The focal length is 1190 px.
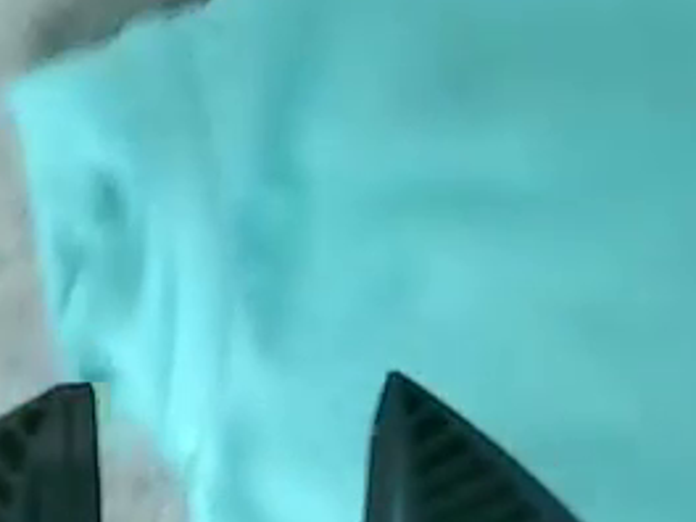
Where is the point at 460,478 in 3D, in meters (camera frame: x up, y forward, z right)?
(-0.020, 0.116, 0.010)

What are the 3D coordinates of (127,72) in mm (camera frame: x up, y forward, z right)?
(29, 180, -34)

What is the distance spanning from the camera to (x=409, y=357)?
0.639ft

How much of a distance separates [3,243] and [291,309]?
48 millimetres

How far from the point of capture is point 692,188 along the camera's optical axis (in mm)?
192

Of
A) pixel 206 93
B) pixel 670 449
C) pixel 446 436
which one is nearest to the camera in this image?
pixel 446 436

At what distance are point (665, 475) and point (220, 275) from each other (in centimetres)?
7.9

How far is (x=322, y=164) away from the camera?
0.611 feet

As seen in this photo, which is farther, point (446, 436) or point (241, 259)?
point (241, 259)

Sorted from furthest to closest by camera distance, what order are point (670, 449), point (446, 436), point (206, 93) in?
point (670, 449) > point (206, 93) > point (446, 436)

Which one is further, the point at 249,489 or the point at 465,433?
the point at 249,489

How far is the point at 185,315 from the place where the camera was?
186 mm

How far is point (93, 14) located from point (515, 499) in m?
0.104

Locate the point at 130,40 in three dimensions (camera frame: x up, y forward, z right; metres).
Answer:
(0.034, 0.180, -0.033)

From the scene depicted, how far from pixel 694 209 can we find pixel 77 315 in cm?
9.7

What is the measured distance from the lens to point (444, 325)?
0.638 ft

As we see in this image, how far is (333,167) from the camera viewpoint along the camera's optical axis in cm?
18.6

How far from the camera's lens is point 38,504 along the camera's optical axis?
0.379ft

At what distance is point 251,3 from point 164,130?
0.023m

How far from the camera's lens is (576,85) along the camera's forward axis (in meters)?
0.186

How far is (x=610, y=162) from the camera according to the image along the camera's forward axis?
190mm

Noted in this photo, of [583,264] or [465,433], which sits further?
[583,264]
